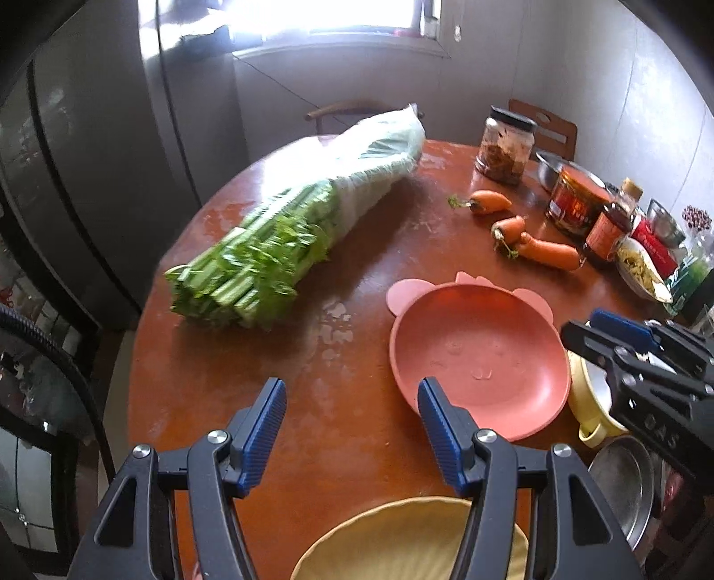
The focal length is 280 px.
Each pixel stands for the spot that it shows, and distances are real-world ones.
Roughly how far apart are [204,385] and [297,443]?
0.089 meters

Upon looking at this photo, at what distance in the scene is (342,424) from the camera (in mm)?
179

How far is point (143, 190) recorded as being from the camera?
52.4 cm

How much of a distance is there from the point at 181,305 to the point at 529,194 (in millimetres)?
563

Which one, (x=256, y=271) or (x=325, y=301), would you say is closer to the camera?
(x=256, y=271)

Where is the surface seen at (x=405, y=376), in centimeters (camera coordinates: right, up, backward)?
(3.4, -4.4, -17.8)

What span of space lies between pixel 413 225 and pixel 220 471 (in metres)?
0.315

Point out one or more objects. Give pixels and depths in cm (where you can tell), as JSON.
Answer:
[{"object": "yellow shell-shaped plate", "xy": [414, 536], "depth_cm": 12.4}, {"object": "round wooden table", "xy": [267, 366], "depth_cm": 20.3}, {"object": "steel plate", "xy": [625, 482]}]

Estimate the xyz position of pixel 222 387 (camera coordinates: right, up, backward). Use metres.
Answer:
(-0.103, -0.059, -0.190)

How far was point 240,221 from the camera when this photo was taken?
315mm

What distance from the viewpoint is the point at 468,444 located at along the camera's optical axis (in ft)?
0.235

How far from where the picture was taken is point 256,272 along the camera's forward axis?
0.189 metres

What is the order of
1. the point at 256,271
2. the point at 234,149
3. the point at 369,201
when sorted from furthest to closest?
the point at 234,149 → the point at 369,201 → the point at 256,271

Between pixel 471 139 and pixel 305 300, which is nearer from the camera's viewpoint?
pixel 305 300

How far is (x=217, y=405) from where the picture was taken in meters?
0.181

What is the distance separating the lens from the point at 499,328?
222 mm

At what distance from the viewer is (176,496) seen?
13.4 centimetres

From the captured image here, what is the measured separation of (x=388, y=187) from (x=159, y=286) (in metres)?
0.289
